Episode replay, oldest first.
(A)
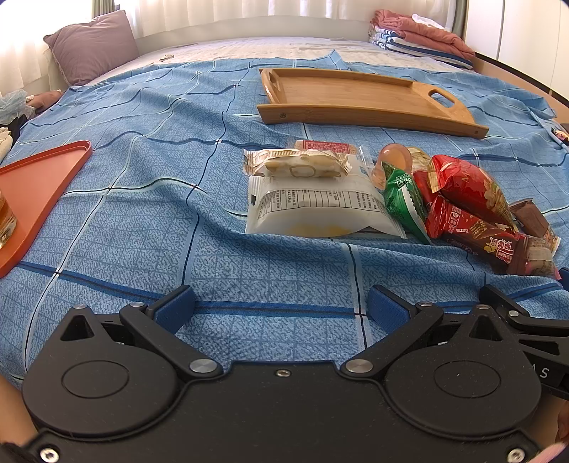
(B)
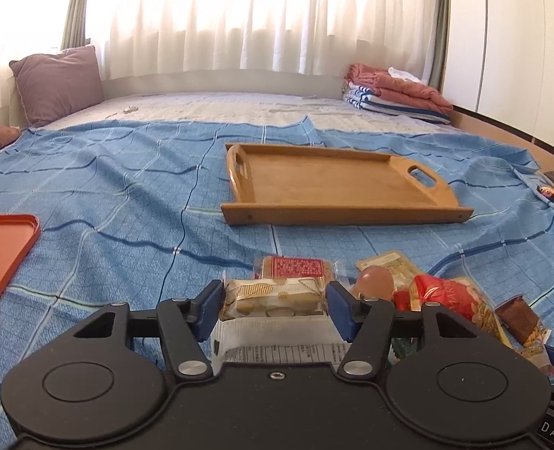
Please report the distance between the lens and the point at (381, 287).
Around 210 millimeters.
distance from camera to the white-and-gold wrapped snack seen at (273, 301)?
Estimated at 167 millimeters.
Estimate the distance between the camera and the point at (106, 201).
It's roughly 331 millimeters from the lens.
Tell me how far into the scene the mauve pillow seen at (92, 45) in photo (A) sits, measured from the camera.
It's 863 millimeters away.
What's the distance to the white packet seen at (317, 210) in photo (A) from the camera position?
168 millimeters, roughly.
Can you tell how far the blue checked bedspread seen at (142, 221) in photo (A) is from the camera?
I'd estimate 185 millimeters.
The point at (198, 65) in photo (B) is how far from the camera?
Its depth is about 1400 millimeters.
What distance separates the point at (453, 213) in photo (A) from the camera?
It's 171 millimeters away.
